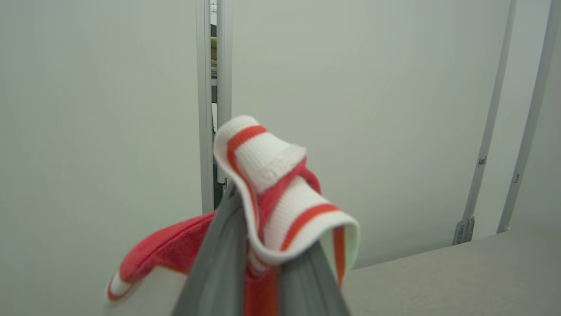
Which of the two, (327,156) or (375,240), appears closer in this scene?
(327,156)

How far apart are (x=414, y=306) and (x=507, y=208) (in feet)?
2.728

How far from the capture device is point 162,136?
1.808ft

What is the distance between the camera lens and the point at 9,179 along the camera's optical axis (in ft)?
1.485

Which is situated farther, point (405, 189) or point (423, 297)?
point (405, 189)

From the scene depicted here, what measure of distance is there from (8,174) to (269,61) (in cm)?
60.4

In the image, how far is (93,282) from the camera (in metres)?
0.585

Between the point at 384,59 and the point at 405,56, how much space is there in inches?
2.96

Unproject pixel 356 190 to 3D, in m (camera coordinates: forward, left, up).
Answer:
(0.821, -0.244, -0.102)

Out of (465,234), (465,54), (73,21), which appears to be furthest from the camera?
(465,234)

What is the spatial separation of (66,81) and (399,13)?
2.669 feet

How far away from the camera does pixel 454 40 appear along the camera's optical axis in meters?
0.770

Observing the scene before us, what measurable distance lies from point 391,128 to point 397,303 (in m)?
0.499

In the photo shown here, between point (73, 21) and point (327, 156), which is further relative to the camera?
point (327, 156)

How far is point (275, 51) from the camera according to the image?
1.909 ft

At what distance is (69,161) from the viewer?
19.23 inches

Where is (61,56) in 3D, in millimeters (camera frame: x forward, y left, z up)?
(429, 421, 194)

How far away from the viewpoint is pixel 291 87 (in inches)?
24.67

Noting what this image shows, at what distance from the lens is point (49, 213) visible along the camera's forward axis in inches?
19.73

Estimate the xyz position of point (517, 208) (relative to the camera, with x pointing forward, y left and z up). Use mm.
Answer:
(958, -890, -192)

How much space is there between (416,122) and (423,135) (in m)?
0.062

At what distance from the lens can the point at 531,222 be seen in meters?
0.913

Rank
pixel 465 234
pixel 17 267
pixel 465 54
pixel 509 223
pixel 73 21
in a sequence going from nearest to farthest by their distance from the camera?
pixel 73 21 → pixel 17 267 → pixel 465 54 → pixel 509 223 → pixel 465 234
